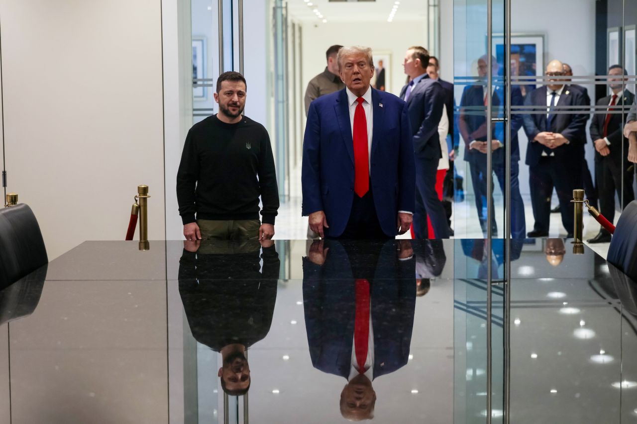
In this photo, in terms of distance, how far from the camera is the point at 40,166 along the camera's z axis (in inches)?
241

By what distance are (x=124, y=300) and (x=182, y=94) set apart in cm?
415

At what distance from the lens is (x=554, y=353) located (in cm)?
158

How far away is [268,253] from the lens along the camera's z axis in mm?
2820

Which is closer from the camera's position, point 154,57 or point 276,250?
point 276,250

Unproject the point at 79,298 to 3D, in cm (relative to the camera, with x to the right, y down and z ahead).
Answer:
(-60, 22, 208)

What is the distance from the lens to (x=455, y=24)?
5.96 meters

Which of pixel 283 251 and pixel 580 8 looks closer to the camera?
pixel 283 251

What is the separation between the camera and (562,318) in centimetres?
183

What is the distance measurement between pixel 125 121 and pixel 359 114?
2768mm

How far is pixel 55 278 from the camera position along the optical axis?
239cm

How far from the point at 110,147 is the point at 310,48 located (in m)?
7.81

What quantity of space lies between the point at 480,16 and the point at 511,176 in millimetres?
1685

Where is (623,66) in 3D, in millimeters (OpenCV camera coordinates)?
(2434, -1163, 6617)

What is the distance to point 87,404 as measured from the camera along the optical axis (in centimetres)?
130

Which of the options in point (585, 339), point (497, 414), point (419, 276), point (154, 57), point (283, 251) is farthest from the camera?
point (154, 57)

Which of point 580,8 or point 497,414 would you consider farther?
point 580,8

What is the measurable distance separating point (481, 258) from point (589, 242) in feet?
14.7

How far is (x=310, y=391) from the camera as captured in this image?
1.35 meters

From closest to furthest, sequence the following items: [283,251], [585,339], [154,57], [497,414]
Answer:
1. [497,414]
2. [585,339]
3. [283,251]
4. [154,57]

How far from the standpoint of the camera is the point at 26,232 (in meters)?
2.67

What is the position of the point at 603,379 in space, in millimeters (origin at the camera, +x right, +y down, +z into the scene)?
(486, 284, 1412)

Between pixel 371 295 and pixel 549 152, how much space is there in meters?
4.95
